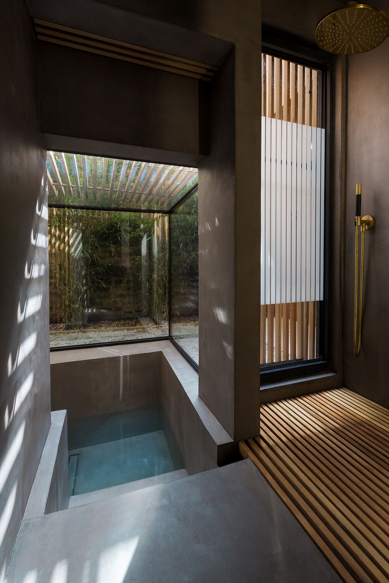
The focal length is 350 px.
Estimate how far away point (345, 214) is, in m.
1.937
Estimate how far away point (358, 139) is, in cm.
183.9
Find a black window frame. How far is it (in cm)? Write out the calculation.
Position in the image: (327, 101)
Opposite edges: (307, 42), (310, 375)
Apparent size = sqrt((310 - 307)**2 + (375 - 42)**2) = 333 px
Real size ~ 186.4 cm
Distance = focal length * real size / apparent size = 350 * 186.4 / 333 = 195.9 cm
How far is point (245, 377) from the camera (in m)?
1.494
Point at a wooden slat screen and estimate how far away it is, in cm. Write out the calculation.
Position in the image: (290, 210)
Opposite edges: (290, 359), (293, 63)
Apparent size = sqrt((293 - 290)**2 + (359 - 63)**2) = 296 px
Real size ~ 164.3 cm
Distance = focal length * real size / apparent size = 350 * 164.3 / 296 = 194.3 cm
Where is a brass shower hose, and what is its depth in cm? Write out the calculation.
Position in the image: (357, 301)
Opposite edges: (356, 355), (361, 184)
Apparent size = sqrt((361 - 356)**2 + (355 - 184)**2) = 171 px
Real size ~ 87.1 cm
Distance = focal length * real size / apparent size = 350 * 87.1 / 171 = 178.3 cm
